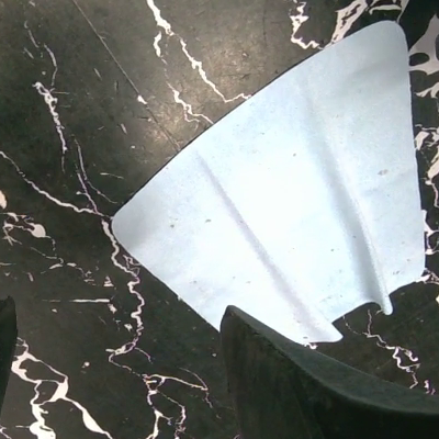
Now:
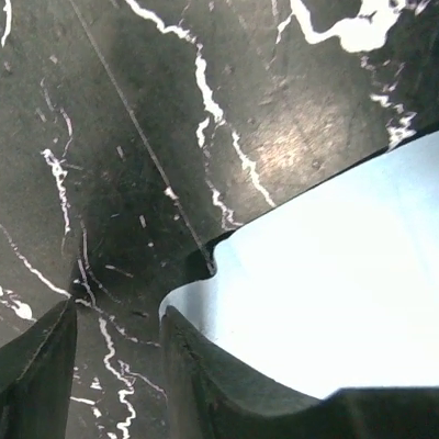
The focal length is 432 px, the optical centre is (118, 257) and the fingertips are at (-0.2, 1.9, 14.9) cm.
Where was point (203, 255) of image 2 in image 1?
[175, 146]
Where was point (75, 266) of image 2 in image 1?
[75, 179]
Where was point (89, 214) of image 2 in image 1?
[80, 131]
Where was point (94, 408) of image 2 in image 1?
[110, 305]
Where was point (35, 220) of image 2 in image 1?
[36, 146]
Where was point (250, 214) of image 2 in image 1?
[204, 105]
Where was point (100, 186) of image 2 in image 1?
[85, 104]
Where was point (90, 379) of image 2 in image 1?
[103, 278]
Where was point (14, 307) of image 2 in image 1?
[30, 229]
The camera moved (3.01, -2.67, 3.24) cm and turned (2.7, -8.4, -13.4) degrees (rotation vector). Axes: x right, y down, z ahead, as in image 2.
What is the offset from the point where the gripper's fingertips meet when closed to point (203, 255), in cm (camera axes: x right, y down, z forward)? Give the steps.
Match in image 1: (175, 146)
Lens distortion: small
Corrected for the turn = (175, 146) rotated by (-2.7, 8.4, 13.4) degrees = (262, 188)
Shift in y = 188 - 255 = -67 px
Pixels from centre = 188 - 257 = -69 px
Depth = (focal length * move down - pixels from centre * move ahead) / shift = (432 * (-2.67) - (-69) * 3.24) / (-67) = (-1153.44 - (-223.56)) / (-67) = -929.88 / (-67) = 13.9 cm
Right of the camera = (x - centre x) * depth / focal length = (203 - 118) * 13.9 / 432 = 2.7 cm
Down from the camera = (y - centre y) * depth / focal length = (255 - 257) * 13.9 / 432 = -0.1 cm
From the fingertips = (right, down, depth) - fingertips = (2.7, -0.1, 13.9) - (-0.2, 1.9, 14.9) = (2.9, -2.0, -1.0) cm
Between the fingers? no
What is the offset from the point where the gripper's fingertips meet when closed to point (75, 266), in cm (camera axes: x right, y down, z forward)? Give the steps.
Match in image 1: (75, 179)
Lens distortion: small
Corrected for the turn = (75, 179) rotated by (-2.7, 8.4, 13.4) degrees = (155, 199)
Shift in x = 155 - 75 = 80 px
Pixels from centre = 155 - 118 = 37 px
Depth = (focal length * move right - pixels from centre * move ahead) / shift = (432 * 3.01 - 37 * 3.24) / 80 = (1300.32 - 119.88) / 80 = 1180.44 / 80 = 14.8 cm
Right of the camera = (x - centre x) * depth / focal length = (75 - 118) * 14.8 / 432 = -1.5 cm
Down from the camera = (y - centre y) * depth / focal length = (266 - 257) * 14.8 / 432 = 0.3 cm
From the fingertips = (right, down, depth) - fingertips = (-1.5, 0.3, 14.8) - (-0.2, 1.9, 14.9) = (-1.3, -1.6, -0.1) cm
Between the fingers? maybe
